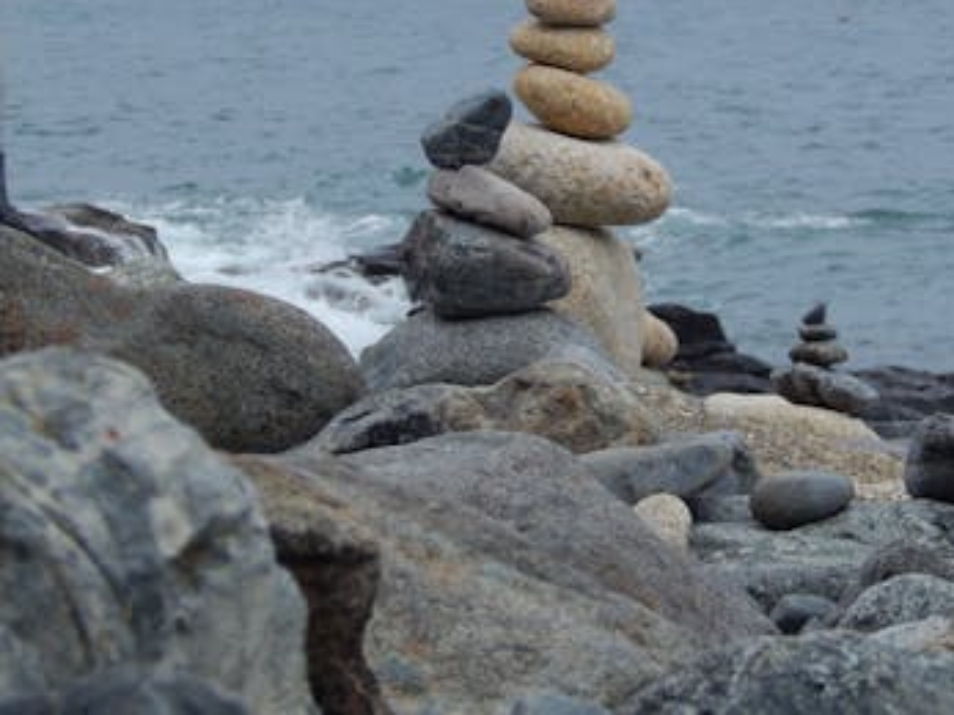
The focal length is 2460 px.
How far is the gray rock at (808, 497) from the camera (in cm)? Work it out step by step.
Edge pixels: (749, 507), (855, 489)
Real size ≈ 38.8 cm
Apparent size = √((855 − 749)² + (507 − 489)²) = 108 px
Distance from the camera = focal length × real size ÷ apparent size = 2460 × 38.8 ÷ 108 = 883.8 cm
